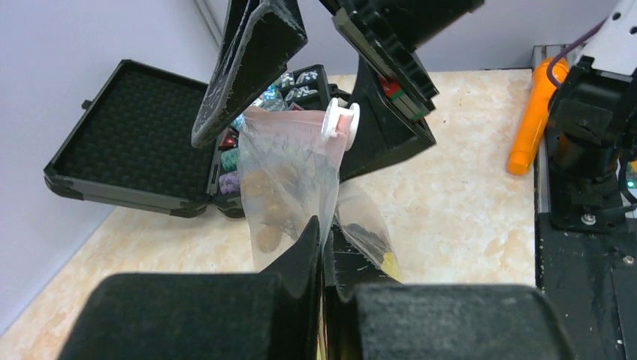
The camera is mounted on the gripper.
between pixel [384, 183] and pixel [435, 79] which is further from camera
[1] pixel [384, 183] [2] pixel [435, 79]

[2]

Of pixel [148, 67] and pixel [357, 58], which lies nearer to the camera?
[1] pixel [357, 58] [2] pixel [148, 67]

[2]

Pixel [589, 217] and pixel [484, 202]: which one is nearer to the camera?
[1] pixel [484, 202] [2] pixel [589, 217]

[2]

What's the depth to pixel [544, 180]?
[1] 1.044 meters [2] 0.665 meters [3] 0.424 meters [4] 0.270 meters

[3]

